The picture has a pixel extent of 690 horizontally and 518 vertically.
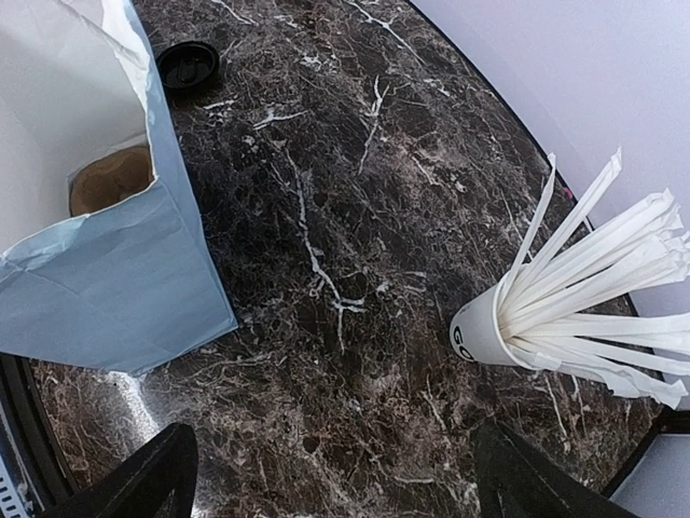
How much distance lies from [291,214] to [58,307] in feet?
0.923

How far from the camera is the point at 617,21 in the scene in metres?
0.288

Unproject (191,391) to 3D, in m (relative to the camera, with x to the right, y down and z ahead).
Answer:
(-0.134, 0.123, 0.313)

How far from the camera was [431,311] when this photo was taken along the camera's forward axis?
373 mm

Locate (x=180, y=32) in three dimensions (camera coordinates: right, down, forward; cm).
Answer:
(-23.2, -34.0, 45.0)

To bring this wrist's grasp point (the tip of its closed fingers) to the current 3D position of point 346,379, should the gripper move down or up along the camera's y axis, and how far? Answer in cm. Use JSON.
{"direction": "down", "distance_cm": 6.1}

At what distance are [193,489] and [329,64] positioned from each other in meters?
0.503

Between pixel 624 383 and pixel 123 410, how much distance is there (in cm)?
40.6

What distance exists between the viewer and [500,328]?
278 millimetres

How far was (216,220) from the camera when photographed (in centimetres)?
36.9

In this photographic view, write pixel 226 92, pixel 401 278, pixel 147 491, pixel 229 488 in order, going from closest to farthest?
pixel 147 491 < pixel 229 488 < pixel 401 278 < pixel 226 92

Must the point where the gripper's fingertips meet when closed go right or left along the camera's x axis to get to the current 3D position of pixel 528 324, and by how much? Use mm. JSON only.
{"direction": "right", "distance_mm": 158}

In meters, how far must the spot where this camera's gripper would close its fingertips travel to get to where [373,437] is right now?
0.262

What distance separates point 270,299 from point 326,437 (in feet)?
0.468

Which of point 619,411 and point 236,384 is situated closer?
point 236,384

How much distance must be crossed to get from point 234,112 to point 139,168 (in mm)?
139

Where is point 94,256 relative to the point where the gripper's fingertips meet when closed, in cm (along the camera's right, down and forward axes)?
(-7.9, -5.3, 1.0)

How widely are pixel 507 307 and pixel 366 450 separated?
186 millimetres

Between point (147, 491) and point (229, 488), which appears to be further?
point (229, 488)

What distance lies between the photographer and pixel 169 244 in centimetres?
12.7

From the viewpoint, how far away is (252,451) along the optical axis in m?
0.304

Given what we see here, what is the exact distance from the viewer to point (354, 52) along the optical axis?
477 millimetres

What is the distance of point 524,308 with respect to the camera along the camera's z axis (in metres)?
0.275

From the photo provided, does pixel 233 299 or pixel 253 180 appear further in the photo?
pixel 253 180

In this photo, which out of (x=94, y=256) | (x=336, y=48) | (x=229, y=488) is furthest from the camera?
(x=336, y=48)

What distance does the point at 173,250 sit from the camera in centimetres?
13.3

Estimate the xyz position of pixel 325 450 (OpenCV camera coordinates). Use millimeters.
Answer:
(-9, 178, 314)
